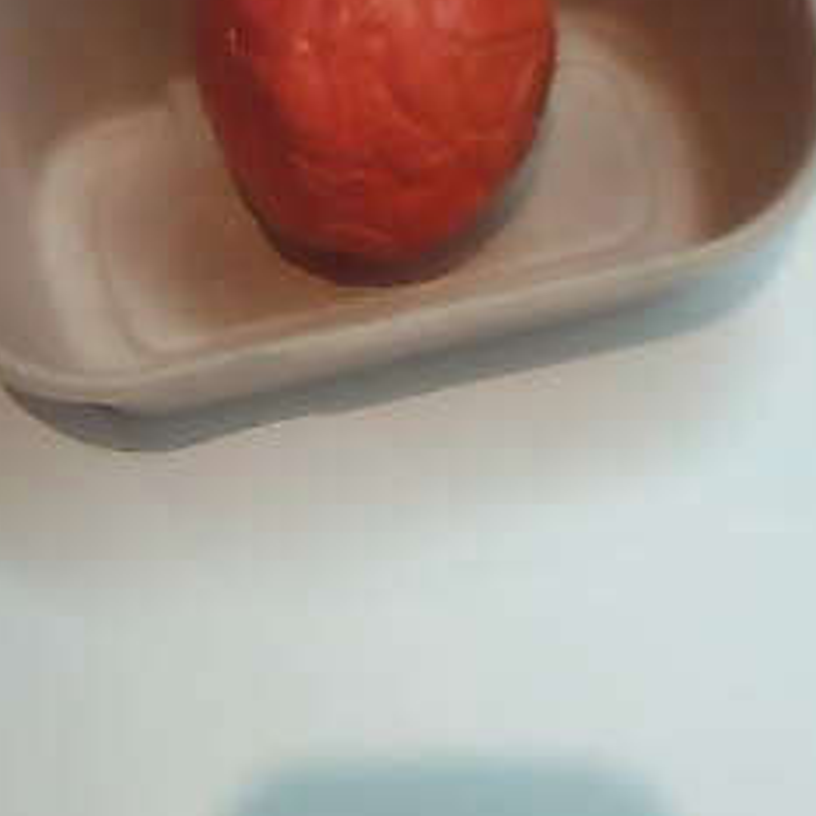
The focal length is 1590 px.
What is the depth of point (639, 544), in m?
0.34
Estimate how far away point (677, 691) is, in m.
0.34
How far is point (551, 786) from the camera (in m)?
0.33
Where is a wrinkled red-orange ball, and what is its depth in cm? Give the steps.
Position in the image: (369, 5)
Edges: (197, 57), (551, 57)
Apparent size = 551 − 197 = 354 px
True size ≈ 7.0 cm
Depth = focal length × true size ÷ apparent size = 1590 × 7.0 ÷ 354 = 31.4 cm
